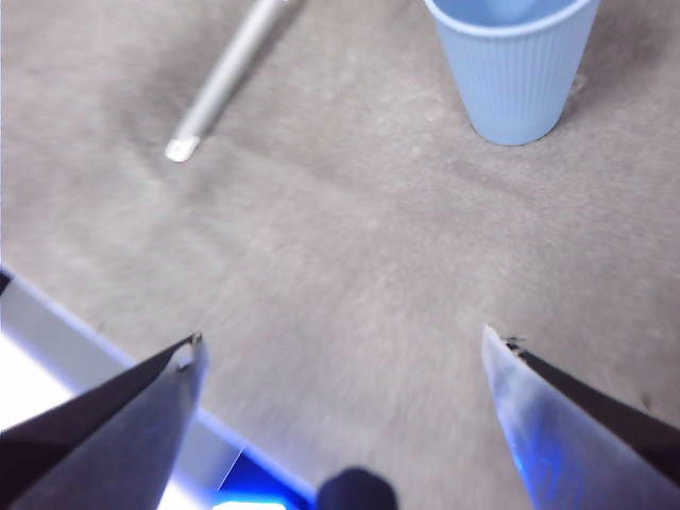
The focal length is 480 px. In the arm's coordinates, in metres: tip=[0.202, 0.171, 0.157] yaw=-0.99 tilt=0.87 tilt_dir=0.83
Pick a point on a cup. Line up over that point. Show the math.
Cup: pixel (512, 67)
Going straight down, the gripper lands at: (422, 419)
Offset right in the picture ≈ 0.063 m
Offset up in the picture ≈ 0.140 m
Picture right, in the arm's axes = (cos(yaw), sin(yaw)) = (cos(-0.99), sin(-0.99)) = (0.549, -0.836)
Picture up, in the arm's axes = (-sin(yaw), cos(yaw)) = (0.836, 0.549)
Move = offset right × picture right + offset up × picture up = 0.063 × (0.549, -0.836) + 0.140 × (0.836, 0.549) = (0.152, 0.024) m
Goal = tip + move = (0.202, 0.171) + (0.152, 0.024) = (0.354, 0.195) m
Length of the move = √(0.152² + 0.024²) = 0.154 m
Already lined up (within 0.02 m)? 0.154 ≥ 0.02, so no
